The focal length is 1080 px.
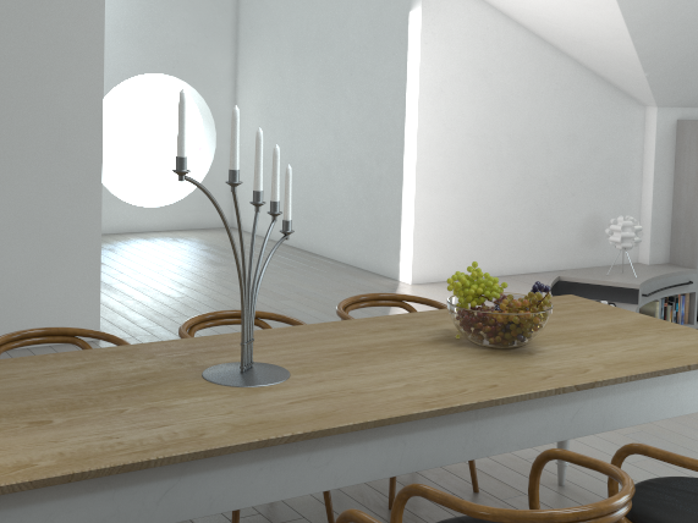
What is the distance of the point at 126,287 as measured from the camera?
8.41m

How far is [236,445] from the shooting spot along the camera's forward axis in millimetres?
2741

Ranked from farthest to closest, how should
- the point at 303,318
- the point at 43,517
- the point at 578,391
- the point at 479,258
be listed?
the point at 479,258, the point at 303,318, the point at 578,391, the point at 43,517

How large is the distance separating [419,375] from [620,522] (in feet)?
2.34

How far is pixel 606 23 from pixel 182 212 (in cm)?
503

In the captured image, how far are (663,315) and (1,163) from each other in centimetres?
608

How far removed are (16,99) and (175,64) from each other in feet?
15.8

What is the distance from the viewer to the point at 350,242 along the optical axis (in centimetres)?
962

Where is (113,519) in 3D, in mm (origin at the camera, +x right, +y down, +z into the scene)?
(-555, 604, 2644)

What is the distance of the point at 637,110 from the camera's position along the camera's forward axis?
9.89m

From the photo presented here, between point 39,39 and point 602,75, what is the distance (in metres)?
5.21

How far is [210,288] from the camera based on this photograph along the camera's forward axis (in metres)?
8.45

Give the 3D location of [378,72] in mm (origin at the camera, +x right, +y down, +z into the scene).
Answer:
(247, -1594, 9052)

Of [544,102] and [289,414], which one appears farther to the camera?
[544,102]

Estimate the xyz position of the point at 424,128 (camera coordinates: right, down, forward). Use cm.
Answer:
(61, -107, 867)

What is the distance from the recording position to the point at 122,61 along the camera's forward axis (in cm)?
1070

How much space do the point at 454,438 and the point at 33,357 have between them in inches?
52.5

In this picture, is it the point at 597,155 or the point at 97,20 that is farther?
the point at 597,155

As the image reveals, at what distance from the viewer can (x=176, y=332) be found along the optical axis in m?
7.07

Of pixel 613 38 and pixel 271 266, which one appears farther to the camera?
pixel 271 266

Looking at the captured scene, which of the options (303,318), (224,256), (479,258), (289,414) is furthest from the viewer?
(224,256)

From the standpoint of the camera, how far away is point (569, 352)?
3.69m

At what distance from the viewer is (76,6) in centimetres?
640
